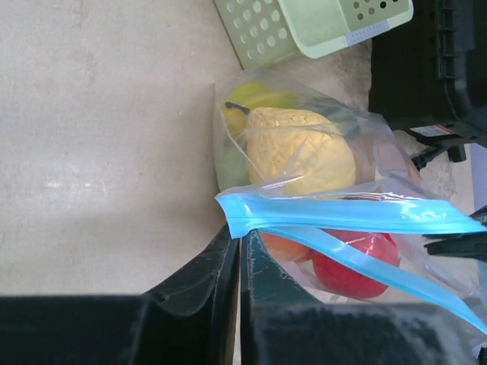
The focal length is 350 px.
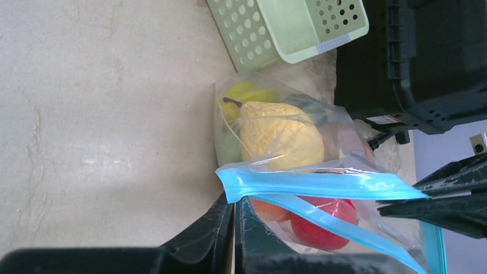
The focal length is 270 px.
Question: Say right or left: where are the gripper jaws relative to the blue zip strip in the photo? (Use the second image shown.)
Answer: left

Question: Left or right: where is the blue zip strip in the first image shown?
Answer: right

